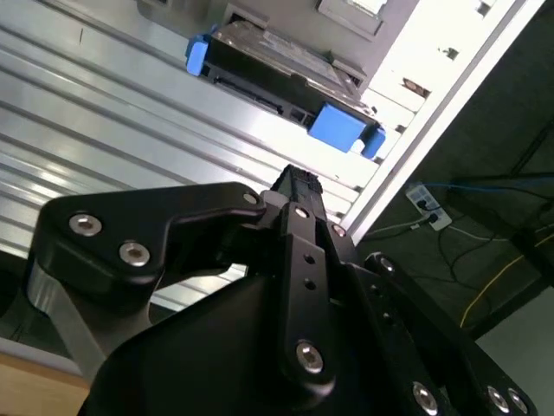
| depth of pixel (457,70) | 320 mm |
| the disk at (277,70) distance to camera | 179 mm |
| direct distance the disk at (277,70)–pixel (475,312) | 1810 mm |
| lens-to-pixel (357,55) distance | 308 mm |
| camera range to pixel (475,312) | 1609 mm |
